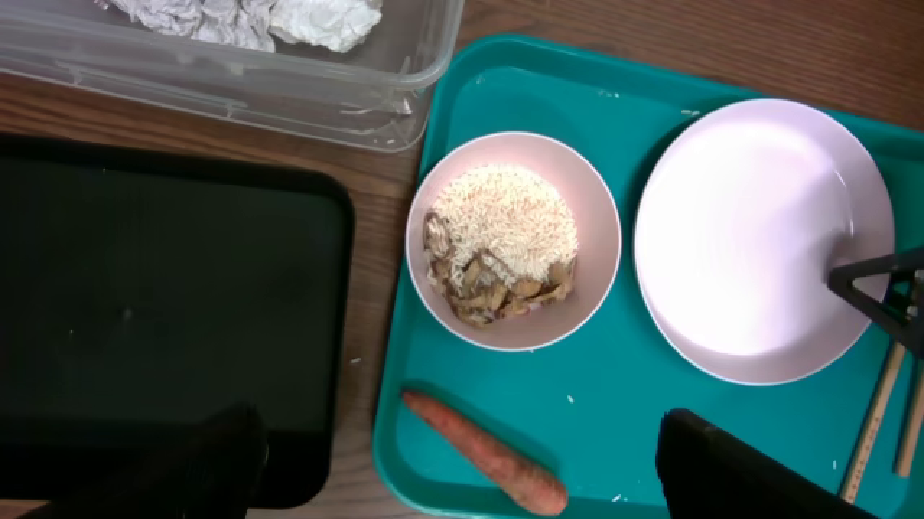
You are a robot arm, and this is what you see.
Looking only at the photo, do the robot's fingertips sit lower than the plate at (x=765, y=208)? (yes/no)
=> Yes.
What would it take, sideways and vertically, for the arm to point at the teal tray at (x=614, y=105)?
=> The offset is 3.9 in right and 1.1 in up.
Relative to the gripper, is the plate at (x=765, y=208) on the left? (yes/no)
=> No.
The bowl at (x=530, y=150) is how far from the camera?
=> About 10.5 in.
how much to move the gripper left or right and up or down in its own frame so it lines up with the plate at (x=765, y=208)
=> The sideways and vertical offset from the gripper's axis to the plate at (x=765, y=208) is 8.3 in right and 1.5 in down.
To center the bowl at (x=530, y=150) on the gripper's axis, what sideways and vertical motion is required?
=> You'd go 1.5 in right and 0.4 in up.
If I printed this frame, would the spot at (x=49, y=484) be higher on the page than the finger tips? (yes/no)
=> No.
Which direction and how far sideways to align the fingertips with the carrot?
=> Close to 1.5 in right.
